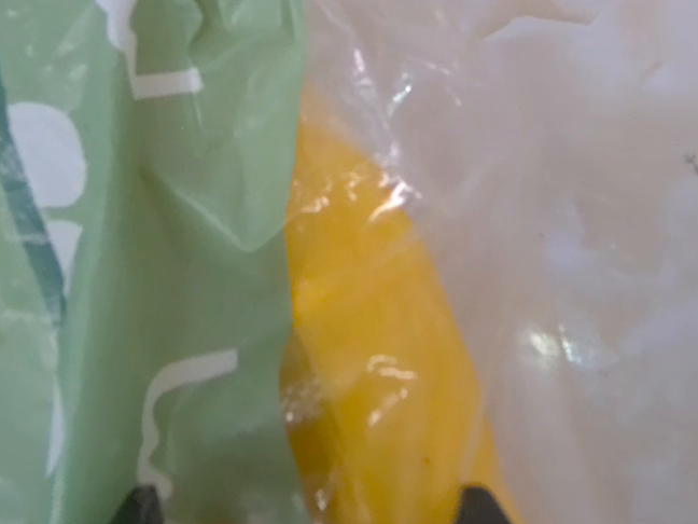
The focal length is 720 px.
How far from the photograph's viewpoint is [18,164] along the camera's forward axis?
0.345 ft

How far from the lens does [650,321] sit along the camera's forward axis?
16.5cm

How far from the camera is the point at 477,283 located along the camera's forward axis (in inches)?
6.72

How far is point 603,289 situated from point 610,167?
2.6cm

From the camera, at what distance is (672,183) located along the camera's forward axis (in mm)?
167

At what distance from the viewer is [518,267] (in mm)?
170

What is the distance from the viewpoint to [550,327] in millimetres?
168

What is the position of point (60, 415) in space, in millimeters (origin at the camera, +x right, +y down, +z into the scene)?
(-39, 18, 100)

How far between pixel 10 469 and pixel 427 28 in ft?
0.427

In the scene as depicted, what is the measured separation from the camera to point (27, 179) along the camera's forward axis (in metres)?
0.105

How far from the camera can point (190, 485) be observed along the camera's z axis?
0.339ft

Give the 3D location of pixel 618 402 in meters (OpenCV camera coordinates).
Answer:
(0.057, 0.026, 0.164)

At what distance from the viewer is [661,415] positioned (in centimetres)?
16.3

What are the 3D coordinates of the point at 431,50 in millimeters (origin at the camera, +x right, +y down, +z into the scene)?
(21, -51, 178)

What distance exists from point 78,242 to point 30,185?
12mm
